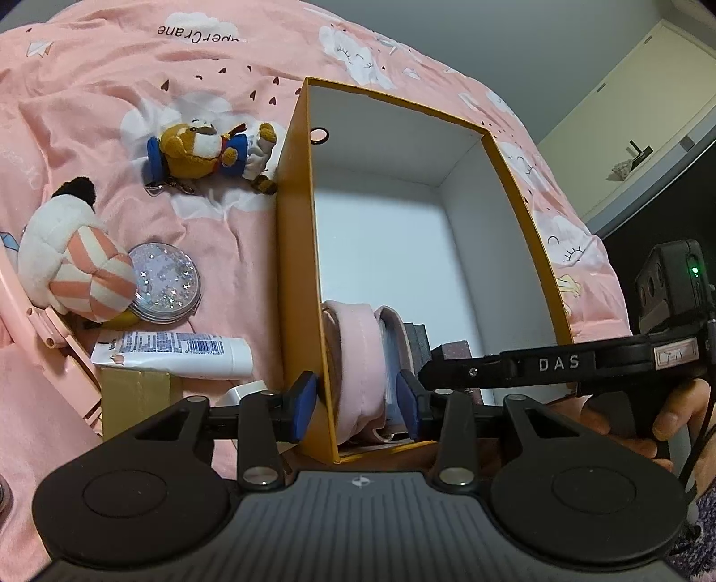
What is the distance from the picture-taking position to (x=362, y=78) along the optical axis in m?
0.62

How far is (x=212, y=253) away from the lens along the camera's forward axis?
271 mm

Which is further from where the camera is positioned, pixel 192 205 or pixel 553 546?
pixel 192 205

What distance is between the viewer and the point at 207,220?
0.28 meters

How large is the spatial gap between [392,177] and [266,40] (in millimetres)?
406

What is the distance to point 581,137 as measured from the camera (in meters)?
1.90

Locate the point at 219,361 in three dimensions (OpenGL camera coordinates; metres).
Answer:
(-0.094, -0.043, -0.209)

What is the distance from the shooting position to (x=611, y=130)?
1.64 metres

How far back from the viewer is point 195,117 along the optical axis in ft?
1.02

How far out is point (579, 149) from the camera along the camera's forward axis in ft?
6.31

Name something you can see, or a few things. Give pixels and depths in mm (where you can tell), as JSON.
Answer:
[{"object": "pink stick", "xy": [54, 340]}, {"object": "orange box", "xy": [296, 251]}, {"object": "striped plush", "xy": [72, 260], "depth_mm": 145}, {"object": "bear plush", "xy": [210, 150], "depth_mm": 268}, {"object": "pink pouch", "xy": [358, 354], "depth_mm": 161}, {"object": "glitter compact", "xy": [164, 282], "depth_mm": 228}]

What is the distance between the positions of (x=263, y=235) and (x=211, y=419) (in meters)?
0.24

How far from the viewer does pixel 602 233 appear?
5.870 feet

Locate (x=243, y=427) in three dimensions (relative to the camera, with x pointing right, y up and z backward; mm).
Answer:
(-30, -34, -79)

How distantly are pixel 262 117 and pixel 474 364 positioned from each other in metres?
0.37

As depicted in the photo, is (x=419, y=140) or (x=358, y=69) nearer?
(x=419, y=140)

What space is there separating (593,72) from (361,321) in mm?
2887
